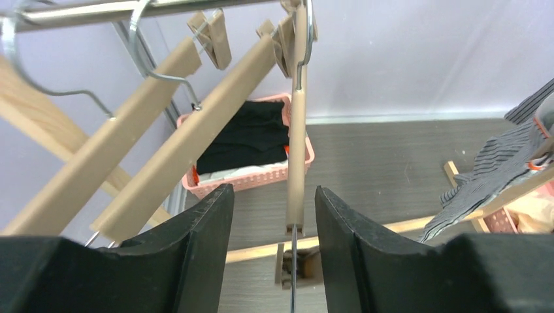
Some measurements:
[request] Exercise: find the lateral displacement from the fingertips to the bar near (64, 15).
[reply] left 10.0 cm
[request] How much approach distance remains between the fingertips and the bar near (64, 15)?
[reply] 5.7 cm
